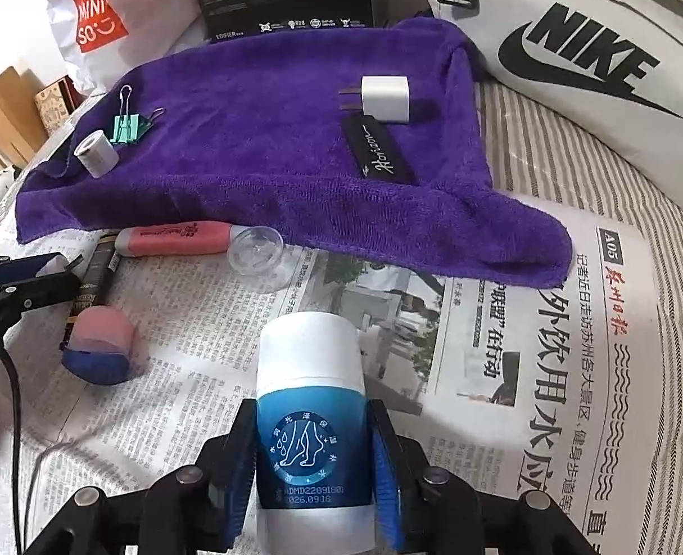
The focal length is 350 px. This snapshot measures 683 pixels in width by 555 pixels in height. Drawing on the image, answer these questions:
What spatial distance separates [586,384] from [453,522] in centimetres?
9.8

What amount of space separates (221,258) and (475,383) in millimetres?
132

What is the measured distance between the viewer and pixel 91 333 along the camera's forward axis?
0.131 m

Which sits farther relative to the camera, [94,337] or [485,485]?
[94,337]

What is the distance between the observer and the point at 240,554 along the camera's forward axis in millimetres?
89

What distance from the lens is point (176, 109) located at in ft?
0.861

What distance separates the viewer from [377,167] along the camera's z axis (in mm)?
166

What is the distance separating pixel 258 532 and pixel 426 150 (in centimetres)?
19.9

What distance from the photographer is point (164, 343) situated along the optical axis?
0.477ft

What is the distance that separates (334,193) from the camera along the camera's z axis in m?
0.133

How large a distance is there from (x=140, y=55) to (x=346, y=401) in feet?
1.539

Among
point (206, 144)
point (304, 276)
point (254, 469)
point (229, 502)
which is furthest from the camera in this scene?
point (206, 144)

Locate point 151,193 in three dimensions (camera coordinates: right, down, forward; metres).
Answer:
(-0.096, -0.046, 0.156)

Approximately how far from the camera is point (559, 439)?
0.342 feet

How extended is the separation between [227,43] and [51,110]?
0.685 m

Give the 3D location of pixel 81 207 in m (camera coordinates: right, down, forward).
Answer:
(-0.168, -0.053, 0.177)

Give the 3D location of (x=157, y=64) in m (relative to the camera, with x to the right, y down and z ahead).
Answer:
(-0.189, -0.239, 0.284)

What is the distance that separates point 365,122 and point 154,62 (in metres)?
0.276

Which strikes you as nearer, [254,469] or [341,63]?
[254,469]

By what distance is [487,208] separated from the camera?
119 mm

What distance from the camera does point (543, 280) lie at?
0.135 metres

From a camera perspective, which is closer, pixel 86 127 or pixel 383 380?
pixel 383 380

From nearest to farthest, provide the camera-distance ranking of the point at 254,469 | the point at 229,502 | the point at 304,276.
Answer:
the point at 229,502 < the point at 254,469 < the point at 304,276
